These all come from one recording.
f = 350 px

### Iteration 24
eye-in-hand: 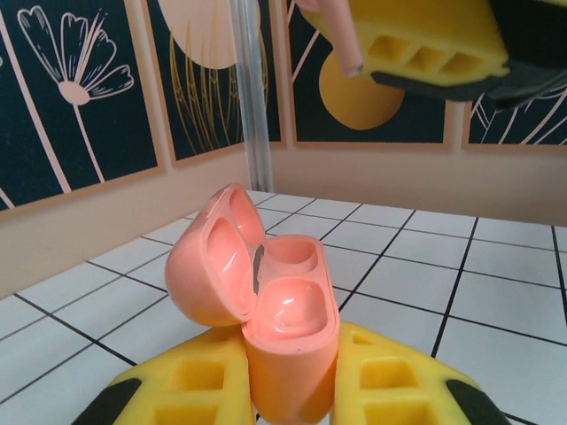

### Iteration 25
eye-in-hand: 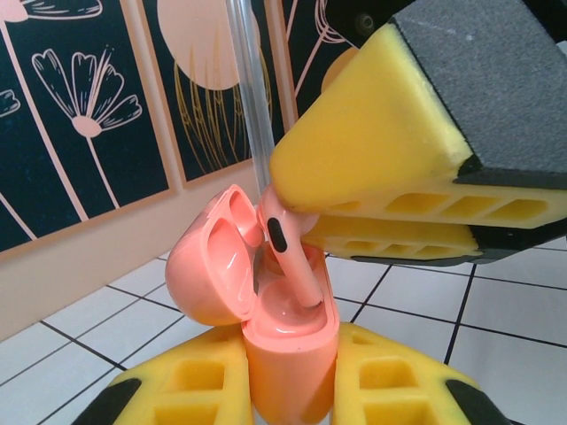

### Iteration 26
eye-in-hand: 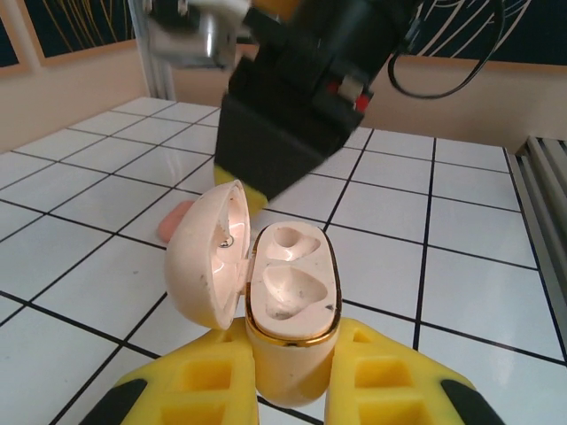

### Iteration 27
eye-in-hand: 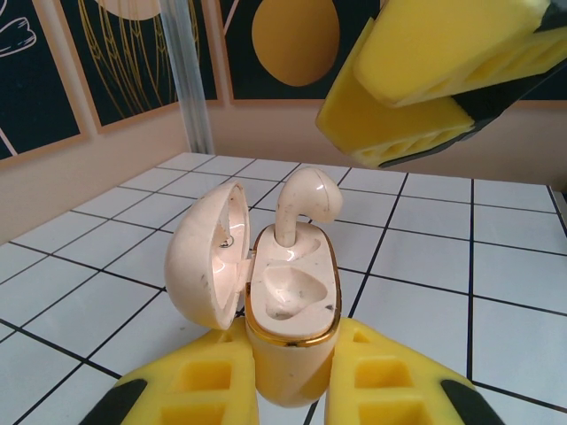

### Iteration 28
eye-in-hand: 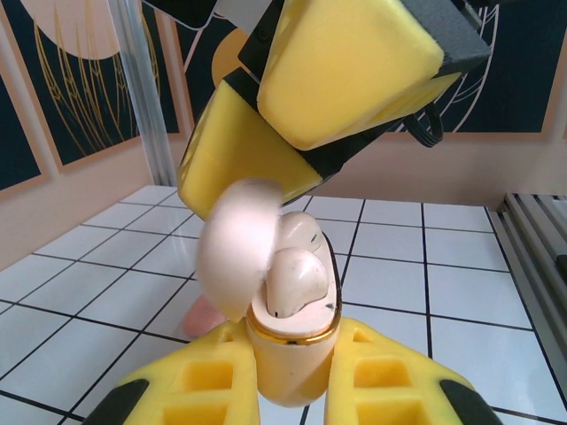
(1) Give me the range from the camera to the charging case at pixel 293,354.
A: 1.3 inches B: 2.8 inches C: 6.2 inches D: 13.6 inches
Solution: B
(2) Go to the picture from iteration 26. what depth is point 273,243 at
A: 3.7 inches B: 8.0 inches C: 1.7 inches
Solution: A
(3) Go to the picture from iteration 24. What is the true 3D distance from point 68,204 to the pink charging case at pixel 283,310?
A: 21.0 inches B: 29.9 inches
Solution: A
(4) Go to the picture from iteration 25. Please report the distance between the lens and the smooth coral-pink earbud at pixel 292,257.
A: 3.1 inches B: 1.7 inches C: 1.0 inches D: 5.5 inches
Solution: A
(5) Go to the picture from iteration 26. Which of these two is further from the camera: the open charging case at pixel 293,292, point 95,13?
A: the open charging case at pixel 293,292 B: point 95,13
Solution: B
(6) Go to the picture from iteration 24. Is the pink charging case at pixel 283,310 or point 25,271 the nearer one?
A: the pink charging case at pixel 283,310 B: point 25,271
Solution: A
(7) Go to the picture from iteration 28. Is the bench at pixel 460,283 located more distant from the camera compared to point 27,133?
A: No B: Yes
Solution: A
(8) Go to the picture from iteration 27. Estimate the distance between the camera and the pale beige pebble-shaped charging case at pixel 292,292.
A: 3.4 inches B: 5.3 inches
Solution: A
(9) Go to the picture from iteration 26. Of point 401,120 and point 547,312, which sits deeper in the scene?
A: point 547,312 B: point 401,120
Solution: B
